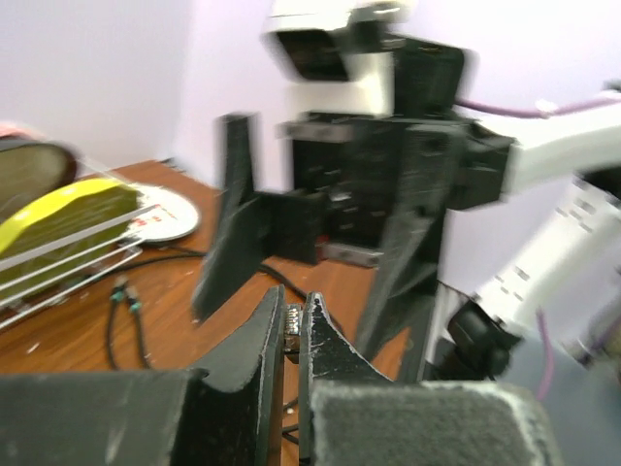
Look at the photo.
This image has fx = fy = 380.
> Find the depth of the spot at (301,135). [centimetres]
23.0
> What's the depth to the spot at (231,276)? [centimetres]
22.4
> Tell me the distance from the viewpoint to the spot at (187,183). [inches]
34.4
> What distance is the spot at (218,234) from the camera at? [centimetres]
21.7
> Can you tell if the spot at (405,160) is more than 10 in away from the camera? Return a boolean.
False
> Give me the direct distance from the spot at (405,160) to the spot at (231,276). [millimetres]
119
